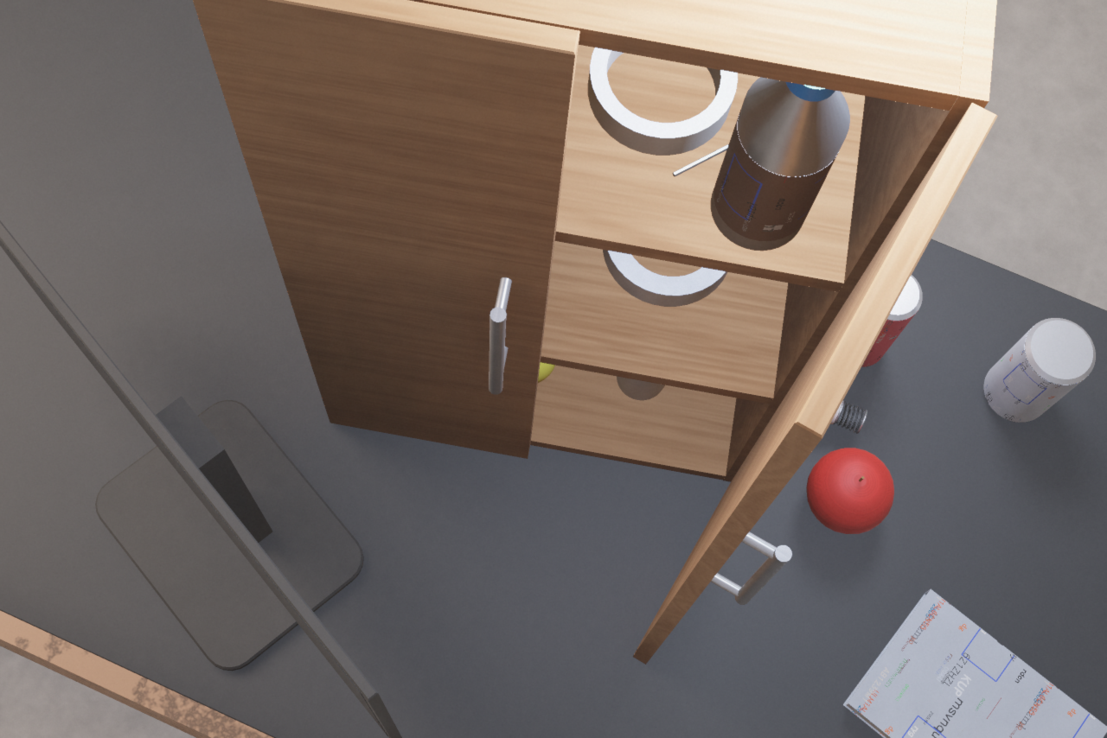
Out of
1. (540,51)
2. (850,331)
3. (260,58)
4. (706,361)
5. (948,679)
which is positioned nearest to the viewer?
(850,331)

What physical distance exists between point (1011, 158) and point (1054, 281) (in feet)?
0.74

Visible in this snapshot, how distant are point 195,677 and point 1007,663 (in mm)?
742

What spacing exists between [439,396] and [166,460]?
29.4cm

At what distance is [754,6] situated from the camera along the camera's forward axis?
71.1cm

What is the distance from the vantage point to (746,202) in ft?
2.86

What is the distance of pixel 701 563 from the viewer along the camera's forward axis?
916mm

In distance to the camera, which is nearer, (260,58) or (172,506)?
(260,58)

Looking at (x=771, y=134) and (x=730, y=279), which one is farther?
(x=730, y=279)

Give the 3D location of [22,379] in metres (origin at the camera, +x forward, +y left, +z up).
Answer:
(1.373, 0.512, -0.010)

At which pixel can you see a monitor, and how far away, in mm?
(196,542), 1318 mm

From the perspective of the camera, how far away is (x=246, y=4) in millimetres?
707

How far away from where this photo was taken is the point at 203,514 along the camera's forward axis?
1327mm

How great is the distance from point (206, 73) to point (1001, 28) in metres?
1.52

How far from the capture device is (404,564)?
1330mm

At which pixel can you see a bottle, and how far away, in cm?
(777, 162), 81.5 cm

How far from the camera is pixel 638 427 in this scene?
1372 millimetres

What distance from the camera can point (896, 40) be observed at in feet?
2.33

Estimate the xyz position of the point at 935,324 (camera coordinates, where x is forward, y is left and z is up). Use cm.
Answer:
(144.0, -38.7, 4.5)
